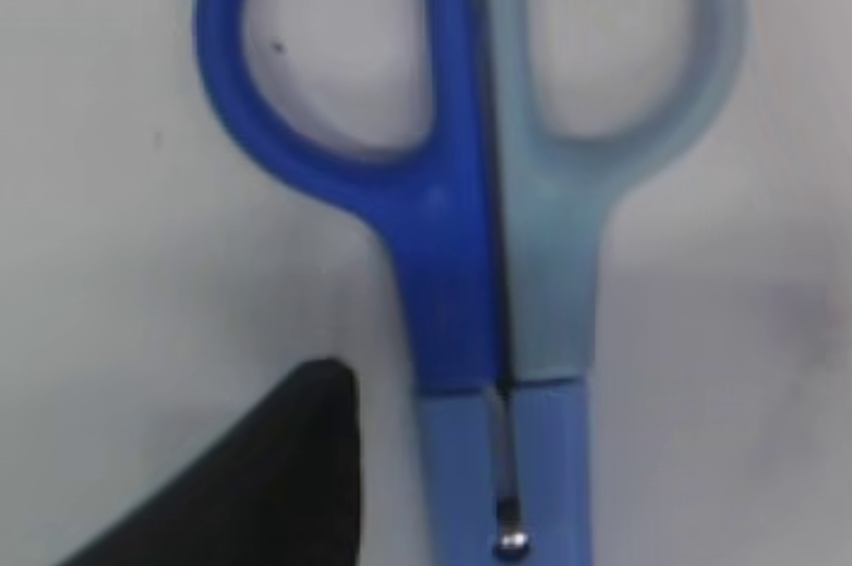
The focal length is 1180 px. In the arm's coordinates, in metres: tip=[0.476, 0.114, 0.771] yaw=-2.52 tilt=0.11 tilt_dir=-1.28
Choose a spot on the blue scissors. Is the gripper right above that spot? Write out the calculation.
Blue scissors: pixel (488, 245)
Spot straight below the gripper: (614, 397)
Error right in the image ≈ -0.013 m
Error up in the image ≈ 0.019 m
Image right, in the arm's axes = (cos(yaw), sin(yaw)) = (cos(-2.52), sin(-2.52)) = (-0.813, -0.582)
Image up, in the arm's axes = (-sin(yaw), cos(yaw)) = (0.582, -0.813)
Move = error right * image right + error up * image up = -0.013 * (-0.813, -0.582) + 0.019 * (0.582, -0.813) = (0.022, -0.008) m
Target = tip + move = (0.476, 0.114) + (0.022, -0.008) = (0.498, 0.106) m
Distance to move = sqrt(0.022^2 + (-0.008)^2) = 0.023 m
Lined up (within 0.02 m)? 0.023 >= 0.02, so no
